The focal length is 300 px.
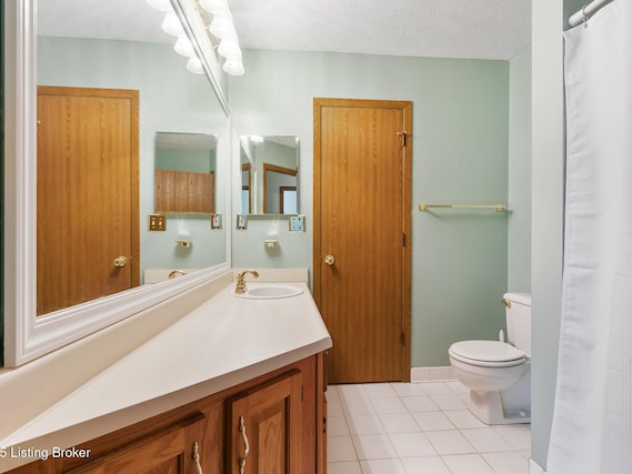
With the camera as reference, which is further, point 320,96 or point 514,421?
point 320,96

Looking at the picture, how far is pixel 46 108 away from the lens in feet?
1.88

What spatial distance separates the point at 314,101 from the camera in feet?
7.19

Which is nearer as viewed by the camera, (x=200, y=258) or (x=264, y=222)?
(x=200, y=258)

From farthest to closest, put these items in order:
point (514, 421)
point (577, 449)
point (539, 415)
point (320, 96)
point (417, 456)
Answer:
1. point (320, 96)
2. point (514, 421)
3. point (417, 456)
4. point (539, 415)
5. point (577, 449)

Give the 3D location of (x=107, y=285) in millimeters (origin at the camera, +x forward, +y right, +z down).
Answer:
(783, -544, 128)

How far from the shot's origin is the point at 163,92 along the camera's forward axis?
111cm

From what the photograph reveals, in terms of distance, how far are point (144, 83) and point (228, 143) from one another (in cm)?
111

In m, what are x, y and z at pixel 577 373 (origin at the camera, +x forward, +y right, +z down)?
(0.94, 0.84, 0.44)

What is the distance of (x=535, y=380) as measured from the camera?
117 cm

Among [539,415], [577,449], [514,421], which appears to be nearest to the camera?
[577,449]

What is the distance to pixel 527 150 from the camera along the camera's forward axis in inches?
83.9

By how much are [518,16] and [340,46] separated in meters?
1.13

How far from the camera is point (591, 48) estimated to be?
36.8 inches

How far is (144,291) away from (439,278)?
200 centimetres

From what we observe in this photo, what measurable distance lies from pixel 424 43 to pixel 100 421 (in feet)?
8.48

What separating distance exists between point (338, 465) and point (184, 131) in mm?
1734

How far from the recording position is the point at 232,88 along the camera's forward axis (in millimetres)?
2155

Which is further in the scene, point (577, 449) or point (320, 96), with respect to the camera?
point (320, 96)

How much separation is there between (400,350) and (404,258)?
2.29ft

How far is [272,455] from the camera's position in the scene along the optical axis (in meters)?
0.83

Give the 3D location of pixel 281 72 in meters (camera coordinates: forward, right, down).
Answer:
(2.18, -0.25, -1.20)

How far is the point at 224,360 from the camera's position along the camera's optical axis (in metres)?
0.75
